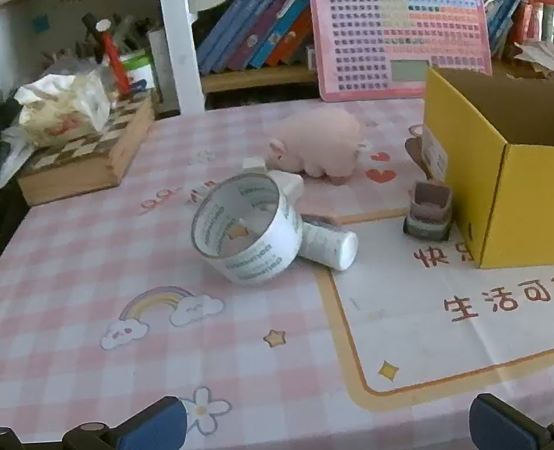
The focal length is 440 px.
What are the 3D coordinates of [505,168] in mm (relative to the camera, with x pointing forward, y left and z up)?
(283, -163, 46)

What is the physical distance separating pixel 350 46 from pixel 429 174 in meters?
0.32

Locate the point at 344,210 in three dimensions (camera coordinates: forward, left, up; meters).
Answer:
(0.431, -0.067, 0.015)

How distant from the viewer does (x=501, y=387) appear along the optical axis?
0.24 meters

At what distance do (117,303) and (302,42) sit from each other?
0.59 metres

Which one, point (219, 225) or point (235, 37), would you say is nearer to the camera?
point (219, 225)

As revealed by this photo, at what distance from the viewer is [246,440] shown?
241mm

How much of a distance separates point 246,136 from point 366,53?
10.29 inches

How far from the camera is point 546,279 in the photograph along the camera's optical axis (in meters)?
0.32

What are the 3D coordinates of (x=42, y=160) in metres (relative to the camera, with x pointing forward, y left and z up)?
(0.541, 0.326, 0.099)

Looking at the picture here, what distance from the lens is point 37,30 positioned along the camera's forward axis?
859mm

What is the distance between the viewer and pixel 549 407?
240 millimetres

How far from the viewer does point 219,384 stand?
278 mm

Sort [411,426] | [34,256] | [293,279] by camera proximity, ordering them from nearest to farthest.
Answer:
[411,426], [293,279], [34,256]

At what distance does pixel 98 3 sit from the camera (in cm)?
84.8

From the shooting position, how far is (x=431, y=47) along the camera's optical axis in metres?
0.68

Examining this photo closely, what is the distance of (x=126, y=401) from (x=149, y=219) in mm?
231

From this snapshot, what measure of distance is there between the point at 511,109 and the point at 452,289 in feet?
0.88

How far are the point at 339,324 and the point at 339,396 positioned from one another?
0.06 m

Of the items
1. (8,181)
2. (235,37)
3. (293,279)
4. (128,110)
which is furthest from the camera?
(235,37)

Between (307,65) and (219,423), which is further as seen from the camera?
(307,65)

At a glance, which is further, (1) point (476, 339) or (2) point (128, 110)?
(2) point (128, 110)

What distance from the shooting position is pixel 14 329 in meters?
0.35
